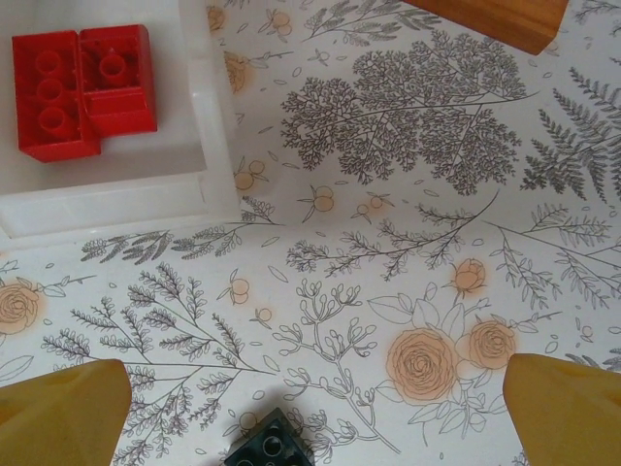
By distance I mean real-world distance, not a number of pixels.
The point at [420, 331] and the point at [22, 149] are 22.8 cm apart.
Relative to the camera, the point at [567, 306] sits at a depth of 21.5 cm.
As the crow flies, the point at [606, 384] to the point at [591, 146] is 21.3 cm.
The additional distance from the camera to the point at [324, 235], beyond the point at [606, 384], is 14.1 cm.
